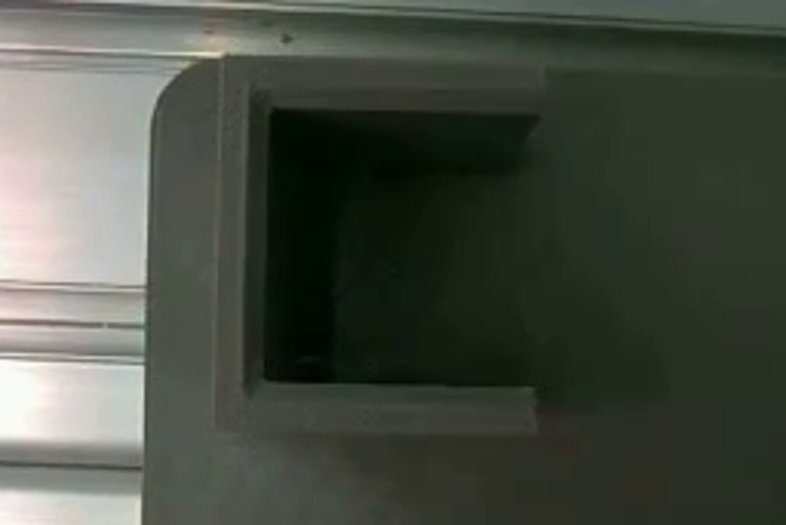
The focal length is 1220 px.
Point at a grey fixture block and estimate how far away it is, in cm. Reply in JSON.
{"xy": [326, 148], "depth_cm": 14.5}
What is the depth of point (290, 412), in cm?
12.3
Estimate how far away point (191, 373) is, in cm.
16.1
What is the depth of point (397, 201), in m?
0.16
